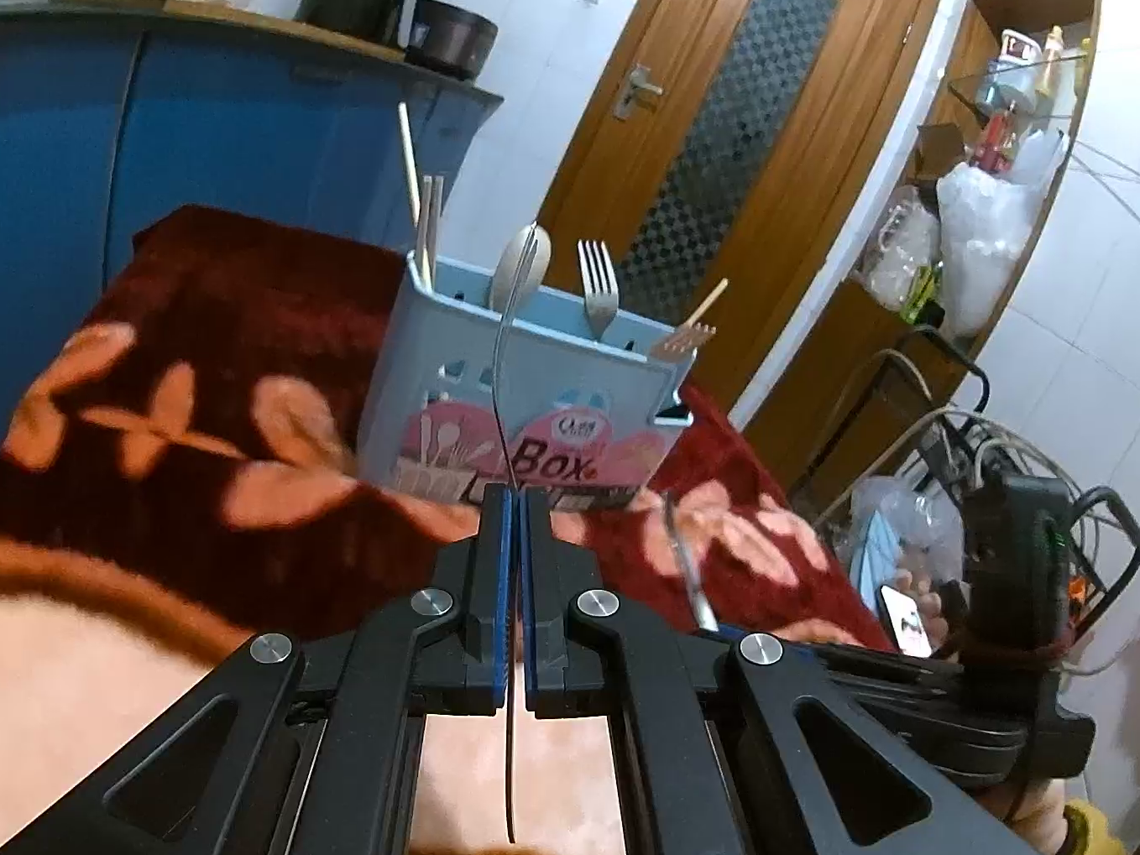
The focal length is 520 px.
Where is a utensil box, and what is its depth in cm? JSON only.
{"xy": [594, 417], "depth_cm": 27.0}
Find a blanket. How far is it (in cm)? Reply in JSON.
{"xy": [169, 503], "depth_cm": 18.7}
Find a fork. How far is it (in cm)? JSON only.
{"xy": [594, 261], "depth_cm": 31.5}
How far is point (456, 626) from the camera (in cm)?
7.7
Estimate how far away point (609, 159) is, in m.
1.455
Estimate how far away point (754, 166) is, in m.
1.359
